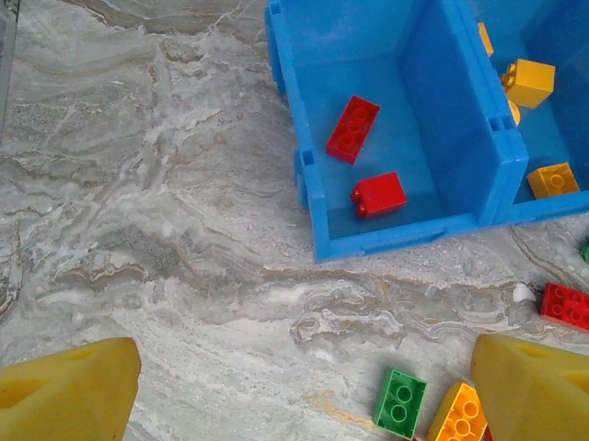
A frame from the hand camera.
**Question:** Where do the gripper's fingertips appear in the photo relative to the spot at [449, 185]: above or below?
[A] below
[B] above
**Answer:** A

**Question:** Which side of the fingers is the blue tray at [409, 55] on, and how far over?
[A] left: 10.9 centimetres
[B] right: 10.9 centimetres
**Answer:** B

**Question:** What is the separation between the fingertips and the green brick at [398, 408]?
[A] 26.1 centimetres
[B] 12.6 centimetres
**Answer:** A

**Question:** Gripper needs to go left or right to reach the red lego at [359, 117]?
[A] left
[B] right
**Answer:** B

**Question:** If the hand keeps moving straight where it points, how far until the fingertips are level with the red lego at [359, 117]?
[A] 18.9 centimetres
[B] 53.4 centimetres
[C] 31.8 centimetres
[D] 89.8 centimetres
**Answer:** C

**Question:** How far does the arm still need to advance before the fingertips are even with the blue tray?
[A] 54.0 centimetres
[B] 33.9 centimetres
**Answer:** B

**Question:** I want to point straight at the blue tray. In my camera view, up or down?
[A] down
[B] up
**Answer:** B

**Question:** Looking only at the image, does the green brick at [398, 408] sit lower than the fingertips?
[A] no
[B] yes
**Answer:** B

